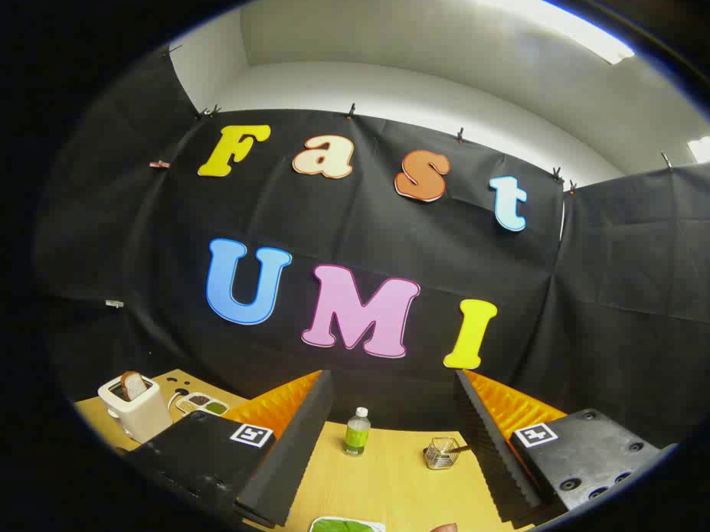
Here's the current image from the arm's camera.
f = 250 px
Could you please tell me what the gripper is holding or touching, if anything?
The gripper does not appear to be holding or touching anything.
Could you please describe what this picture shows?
An open gripper with two dark, orange-lined fingers is above a pale wooden table with a small bottle, a white toaster-like object and other items, in front of a black cloth backdrop with colourful letters reading "Fast UMI".
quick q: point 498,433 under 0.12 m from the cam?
Yes
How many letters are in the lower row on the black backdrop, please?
Three letters.
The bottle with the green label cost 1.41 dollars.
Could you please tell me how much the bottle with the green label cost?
1.41 dollars.
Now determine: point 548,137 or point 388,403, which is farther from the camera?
Point 548,137 is the farther one.
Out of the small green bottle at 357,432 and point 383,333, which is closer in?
The small green bottle at 357,432 is nearer.
